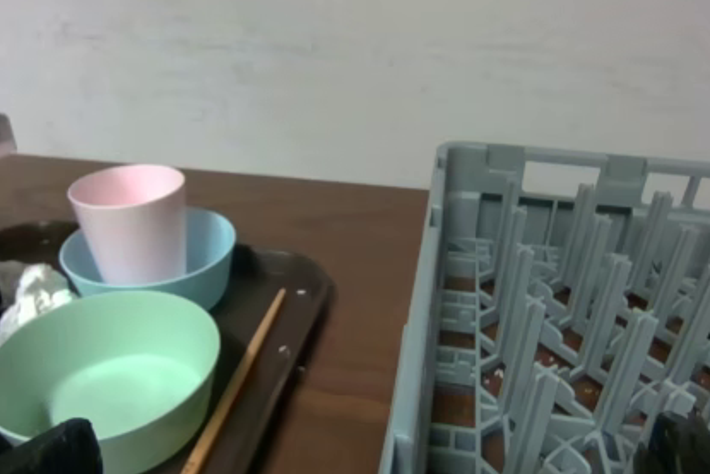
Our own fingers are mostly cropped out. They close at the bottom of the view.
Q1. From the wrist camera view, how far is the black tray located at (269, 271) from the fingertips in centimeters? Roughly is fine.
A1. 36 cm

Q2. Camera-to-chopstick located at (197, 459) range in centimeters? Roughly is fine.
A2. 28 cm

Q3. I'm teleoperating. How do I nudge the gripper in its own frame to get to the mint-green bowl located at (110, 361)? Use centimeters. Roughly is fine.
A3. 16 cm left, 12 cm down, 21 cm forward

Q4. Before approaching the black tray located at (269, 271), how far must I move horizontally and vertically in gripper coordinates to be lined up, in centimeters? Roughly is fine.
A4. 8 cm left, 12 cm down

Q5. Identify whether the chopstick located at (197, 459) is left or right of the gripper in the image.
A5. left

